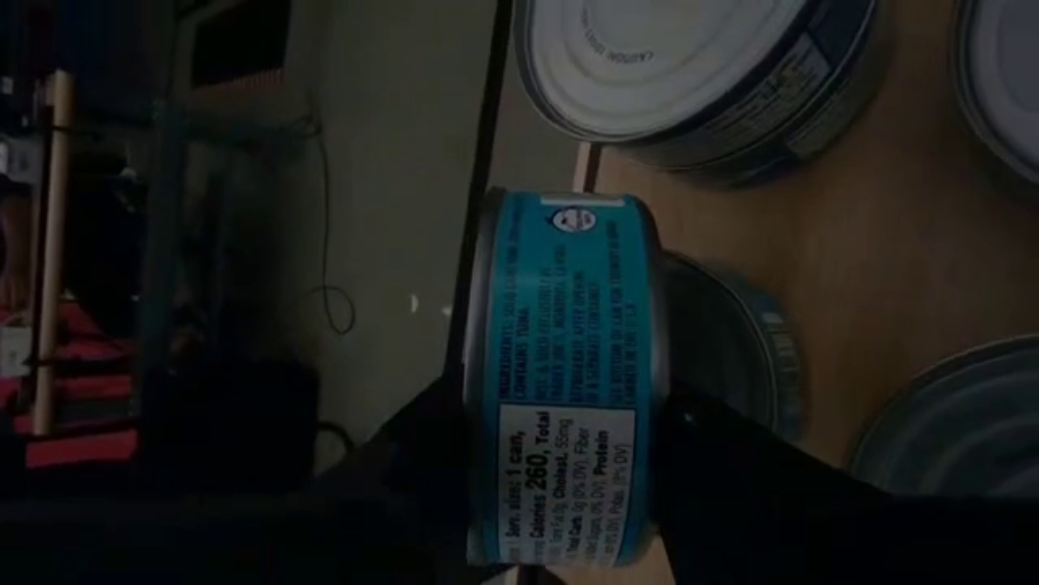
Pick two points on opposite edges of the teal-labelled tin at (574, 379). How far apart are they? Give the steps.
True size ≈ 3.3 cm
Edges: (465, 376), (668, 382)
Apparent size = √((668 - 465)² + (382 - 376)²) = 203 px
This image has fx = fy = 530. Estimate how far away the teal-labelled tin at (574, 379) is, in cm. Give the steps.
Depth = focal length · true size / apparent size = 530 · 3.3 / 203 = 8.6 cm
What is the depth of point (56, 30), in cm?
219.1
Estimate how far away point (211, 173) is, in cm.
257.3
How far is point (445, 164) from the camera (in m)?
1.66
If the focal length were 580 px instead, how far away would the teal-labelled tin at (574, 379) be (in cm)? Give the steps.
Depth = focal length · true size / apparent size = 580 · 3.3 / 203 = 9.4 cm
